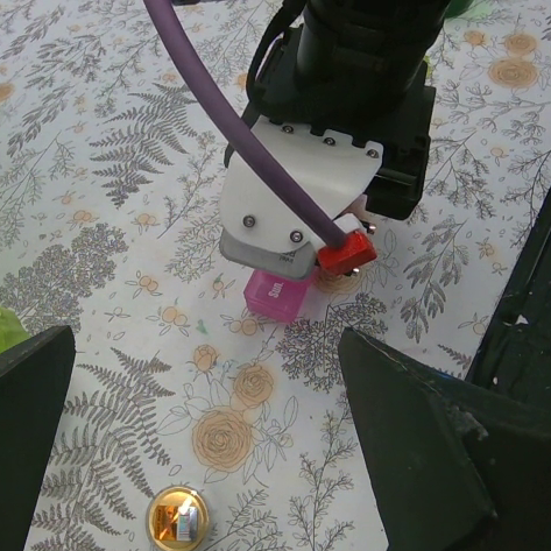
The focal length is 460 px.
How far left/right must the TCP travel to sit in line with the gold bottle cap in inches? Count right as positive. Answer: -0.7
